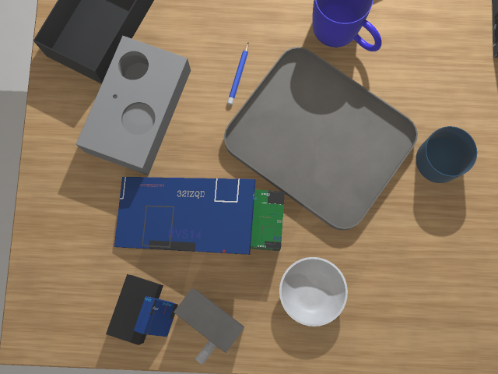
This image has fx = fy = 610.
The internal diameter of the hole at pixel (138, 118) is 4.9 cm.
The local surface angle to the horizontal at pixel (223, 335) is 0°.
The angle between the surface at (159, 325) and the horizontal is 70°.
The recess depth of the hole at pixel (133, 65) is 4.6 cm.
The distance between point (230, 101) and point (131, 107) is 14.9 cm.
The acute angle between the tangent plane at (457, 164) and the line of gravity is 89°.
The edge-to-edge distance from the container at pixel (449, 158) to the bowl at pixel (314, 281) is 19.2 cm.
